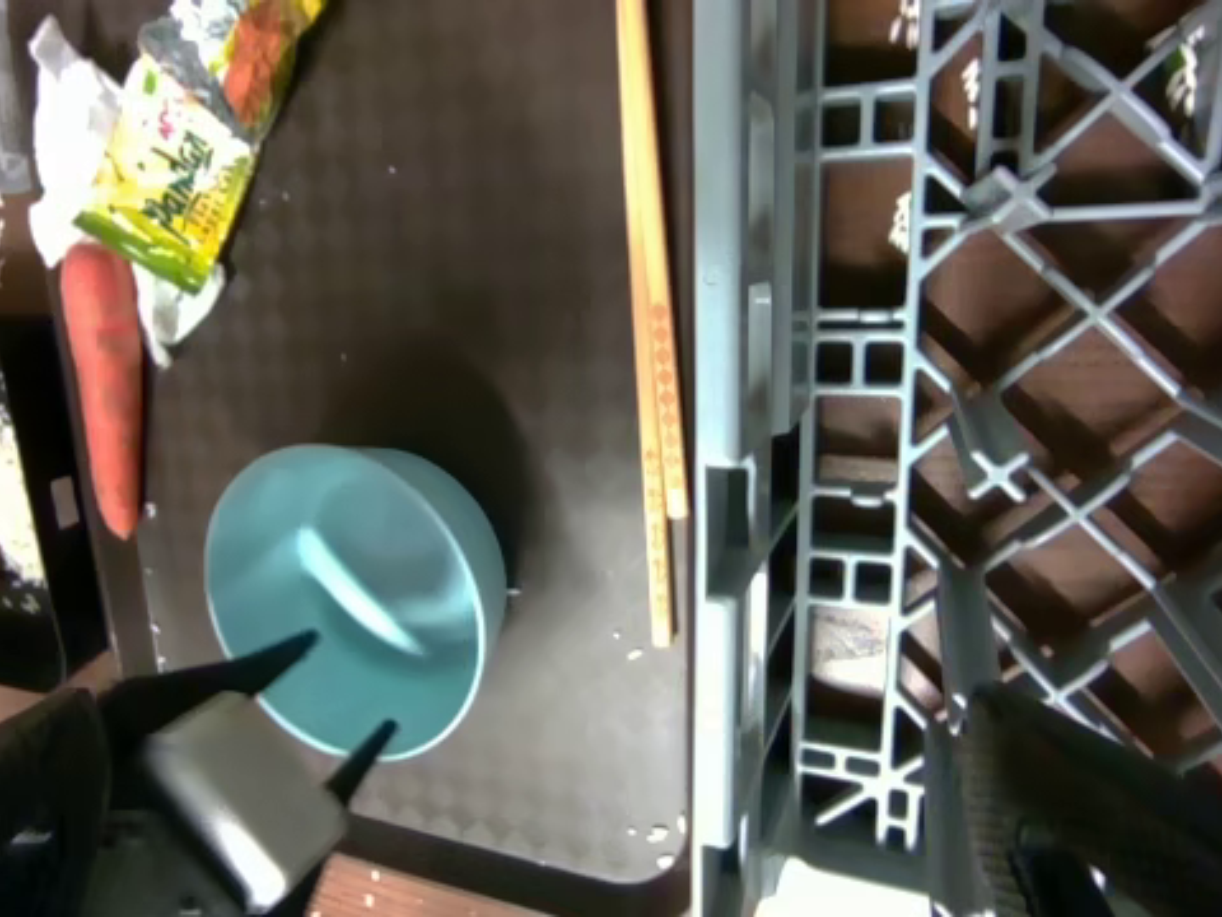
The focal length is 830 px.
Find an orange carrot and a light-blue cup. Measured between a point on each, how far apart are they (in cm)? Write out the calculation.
Orange carrot: at (95, 276), depth ≈ 33.7 cm
Light-blue cup: at (355, 559), depth ≈ 34.1 cm
Difference across the image ≈ 15.8 cm
Depth difference = 34.1 - 33.7 = 0.4 cm
Distance = √(difference across the image² + depth difference²) = √(15.8² + 0.4²) = 15.8 cm
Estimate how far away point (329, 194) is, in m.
0.313
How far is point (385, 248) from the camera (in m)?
0.308
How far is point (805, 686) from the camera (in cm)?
27.4
